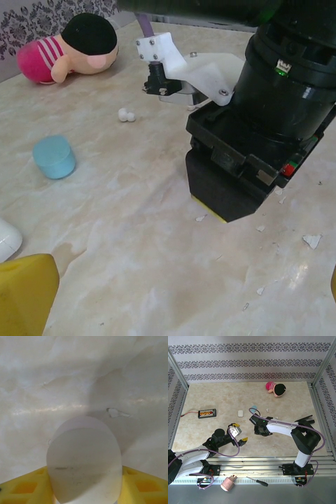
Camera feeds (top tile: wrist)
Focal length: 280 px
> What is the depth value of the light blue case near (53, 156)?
Looks like 303 millimeters.
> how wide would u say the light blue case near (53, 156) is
Looks like 39 millimeters.
